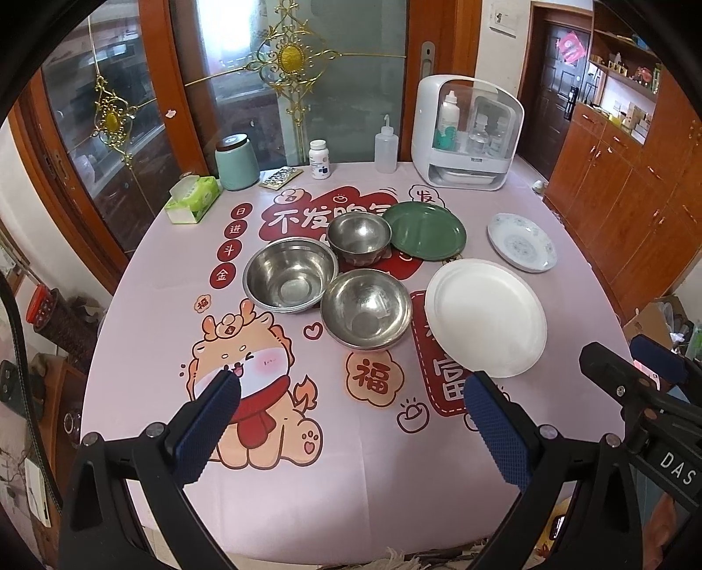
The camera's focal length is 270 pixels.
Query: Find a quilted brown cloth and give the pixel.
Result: I can't tell, because I don't see any quilted brown cloth.
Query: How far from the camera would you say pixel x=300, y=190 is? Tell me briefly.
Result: Approximately 25.0 inches.
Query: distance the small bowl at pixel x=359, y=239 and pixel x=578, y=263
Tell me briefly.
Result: It's about 21.8 inches.
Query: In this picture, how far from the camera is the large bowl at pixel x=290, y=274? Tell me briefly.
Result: Somewhere near 18.3 inches.
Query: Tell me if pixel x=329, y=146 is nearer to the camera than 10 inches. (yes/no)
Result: no
